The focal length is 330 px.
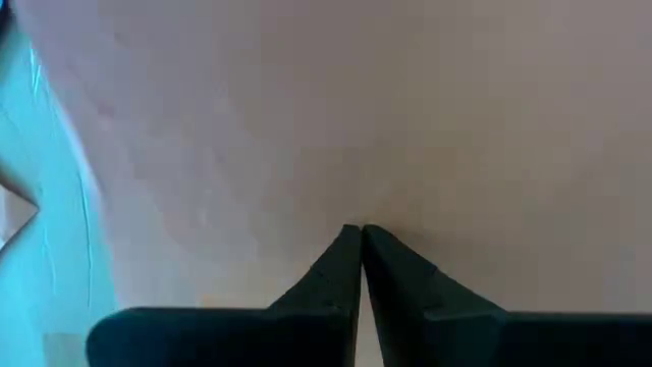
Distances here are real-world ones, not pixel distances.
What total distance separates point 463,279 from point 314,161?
2.62 inches

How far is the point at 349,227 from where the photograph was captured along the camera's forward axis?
106 millimetres

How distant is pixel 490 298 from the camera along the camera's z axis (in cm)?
11.7

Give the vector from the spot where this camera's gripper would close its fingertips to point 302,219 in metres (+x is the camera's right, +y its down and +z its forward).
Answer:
(-0.019, -0.008, 0.002)

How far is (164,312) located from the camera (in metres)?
0.04

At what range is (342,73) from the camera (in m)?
0.10

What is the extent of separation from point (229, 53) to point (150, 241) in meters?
0.07

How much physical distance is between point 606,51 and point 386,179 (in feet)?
0.26

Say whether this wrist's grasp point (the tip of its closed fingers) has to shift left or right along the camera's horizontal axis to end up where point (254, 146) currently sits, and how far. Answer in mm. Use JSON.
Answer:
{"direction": "left", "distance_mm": 34}

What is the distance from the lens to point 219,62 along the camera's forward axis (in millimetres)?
102

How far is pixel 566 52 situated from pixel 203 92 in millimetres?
114

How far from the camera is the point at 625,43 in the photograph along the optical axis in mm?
100

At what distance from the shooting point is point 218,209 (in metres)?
0.11

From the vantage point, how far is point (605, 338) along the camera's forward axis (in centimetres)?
3.5

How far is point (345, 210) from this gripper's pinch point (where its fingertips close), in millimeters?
12

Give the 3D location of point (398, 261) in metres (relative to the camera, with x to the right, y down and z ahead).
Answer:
(0.017, 0.018, 0.079)

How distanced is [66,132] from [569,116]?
163 millimetres

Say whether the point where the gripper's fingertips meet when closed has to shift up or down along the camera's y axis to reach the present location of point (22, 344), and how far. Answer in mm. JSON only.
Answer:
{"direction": "down", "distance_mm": 39}

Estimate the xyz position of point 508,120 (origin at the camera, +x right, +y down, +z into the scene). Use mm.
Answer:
(57, -21, 105)

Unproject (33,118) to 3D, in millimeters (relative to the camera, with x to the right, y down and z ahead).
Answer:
(-96, -22, 106)

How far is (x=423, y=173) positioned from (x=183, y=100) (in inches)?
3.17

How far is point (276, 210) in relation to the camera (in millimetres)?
111
